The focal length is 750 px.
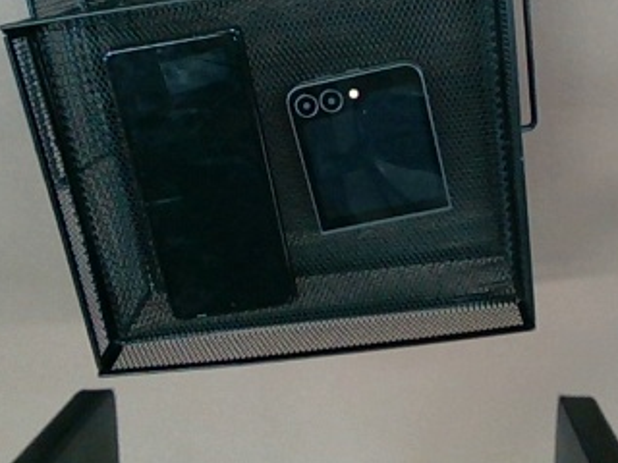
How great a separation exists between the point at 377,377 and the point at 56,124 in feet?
1.049

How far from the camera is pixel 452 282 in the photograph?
466mm

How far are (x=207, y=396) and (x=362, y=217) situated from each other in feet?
0.924

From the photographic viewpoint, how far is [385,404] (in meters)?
0.611

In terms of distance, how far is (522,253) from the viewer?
410 millimetres

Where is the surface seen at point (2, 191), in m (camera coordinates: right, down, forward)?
(-0.223, -0.031, 0.575)

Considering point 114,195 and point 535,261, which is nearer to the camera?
point 114,195

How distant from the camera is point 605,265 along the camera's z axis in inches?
21.44

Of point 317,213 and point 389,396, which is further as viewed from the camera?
point 389,396

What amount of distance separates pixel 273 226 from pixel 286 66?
0.089 meters

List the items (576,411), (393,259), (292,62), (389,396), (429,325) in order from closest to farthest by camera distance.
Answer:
(576,411) < (292,62) < (429,325) < (393,259) < (389,396)

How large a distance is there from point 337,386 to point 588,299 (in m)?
0.207

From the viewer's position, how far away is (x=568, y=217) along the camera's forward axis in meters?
0.533

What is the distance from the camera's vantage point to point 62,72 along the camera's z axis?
1.339 feet

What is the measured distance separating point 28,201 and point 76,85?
0.596 ft

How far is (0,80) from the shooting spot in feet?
1.776

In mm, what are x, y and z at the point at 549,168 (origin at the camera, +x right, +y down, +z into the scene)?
(172, -44, 520)

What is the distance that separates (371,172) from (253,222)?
0.074 metres

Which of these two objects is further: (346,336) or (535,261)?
(535,261)

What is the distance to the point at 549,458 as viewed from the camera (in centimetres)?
61.5

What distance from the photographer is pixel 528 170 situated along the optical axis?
0.522 meters

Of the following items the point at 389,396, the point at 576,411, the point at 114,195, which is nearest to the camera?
the point at 576,411

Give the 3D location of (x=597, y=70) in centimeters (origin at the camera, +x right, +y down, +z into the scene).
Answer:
(19.9, -11.0, 48.9)
